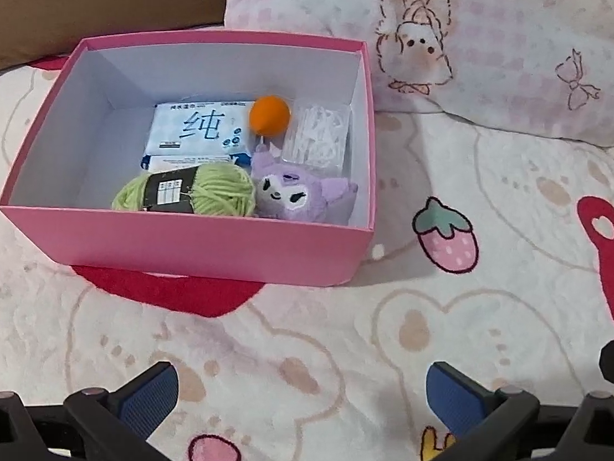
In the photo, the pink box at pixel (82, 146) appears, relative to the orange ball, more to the left.
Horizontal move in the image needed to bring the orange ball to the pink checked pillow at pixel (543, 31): right.
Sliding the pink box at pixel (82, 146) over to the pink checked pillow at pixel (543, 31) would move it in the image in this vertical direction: up.
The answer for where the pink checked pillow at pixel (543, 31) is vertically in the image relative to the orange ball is up.
